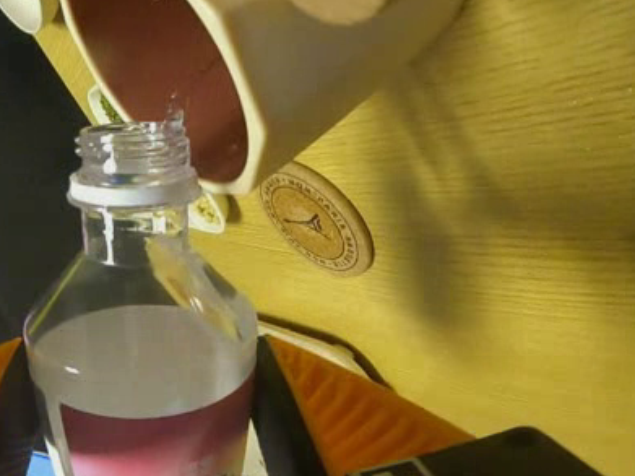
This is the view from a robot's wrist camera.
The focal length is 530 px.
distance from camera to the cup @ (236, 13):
7.9 centimetres.
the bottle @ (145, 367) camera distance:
11.4 centimetres.
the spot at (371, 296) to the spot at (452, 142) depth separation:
13.7 centimetres.
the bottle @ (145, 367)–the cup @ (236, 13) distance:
8.8 centimetres.
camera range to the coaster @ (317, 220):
33.8 centimetres.
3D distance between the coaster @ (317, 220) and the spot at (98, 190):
23.5 centimetres.
